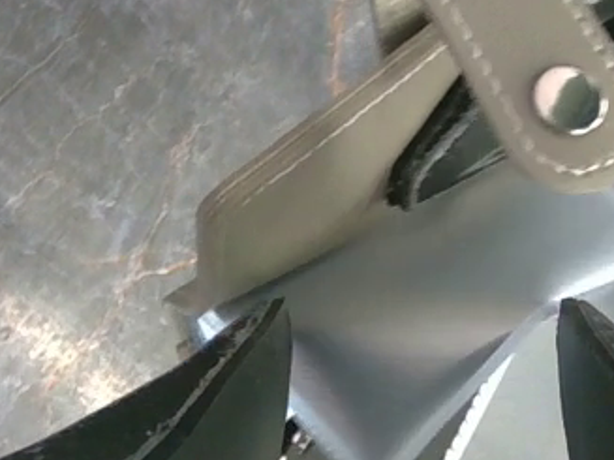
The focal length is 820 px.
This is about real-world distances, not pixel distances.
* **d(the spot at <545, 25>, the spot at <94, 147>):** 30.0 cm
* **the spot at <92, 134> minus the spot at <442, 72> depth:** 24.3 cm
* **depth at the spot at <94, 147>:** 38.1 cm
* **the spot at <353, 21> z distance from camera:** 48.4 cm
